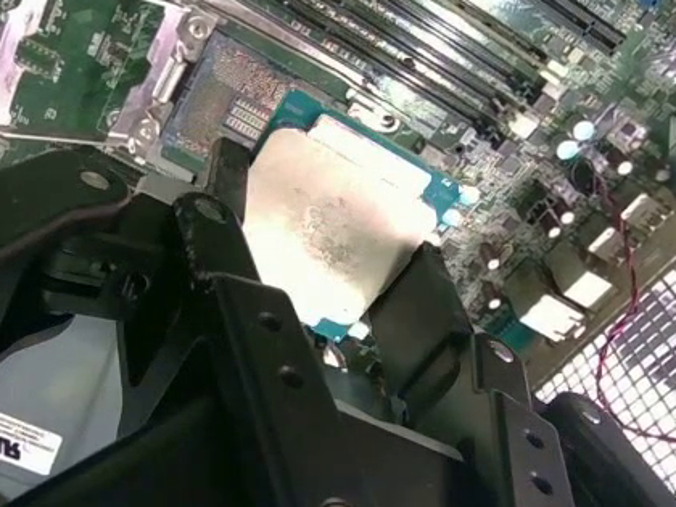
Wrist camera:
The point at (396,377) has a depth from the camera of 5.4 inches.
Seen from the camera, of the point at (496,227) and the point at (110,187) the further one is the point at (496,227).
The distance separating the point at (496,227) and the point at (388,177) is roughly 6.3 inches.
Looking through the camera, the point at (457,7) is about 9.4 inches away.
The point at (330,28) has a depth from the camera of 9.4 inches.
